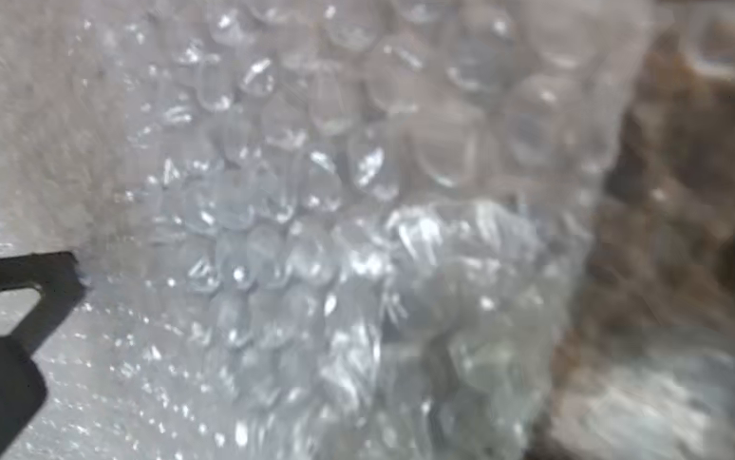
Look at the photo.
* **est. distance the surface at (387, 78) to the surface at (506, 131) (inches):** 0.8
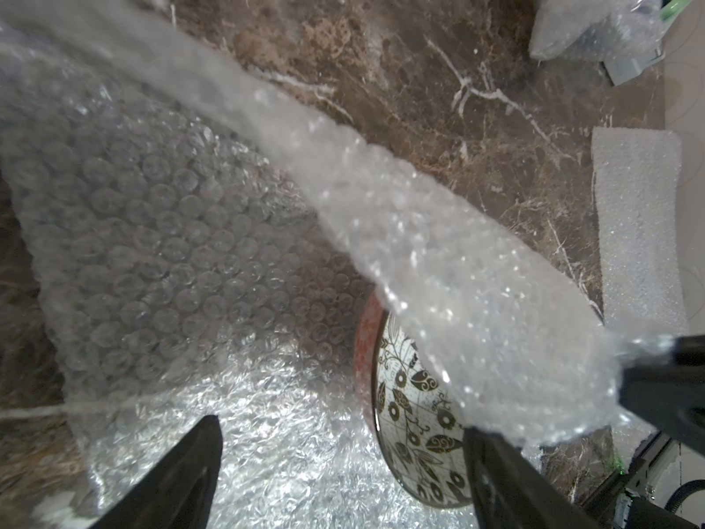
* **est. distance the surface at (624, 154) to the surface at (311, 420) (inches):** 18.9
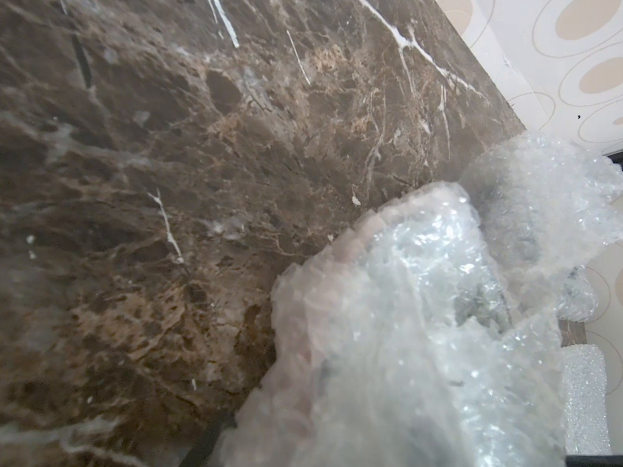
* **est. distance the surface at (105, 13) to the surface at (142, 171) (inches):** 2.1
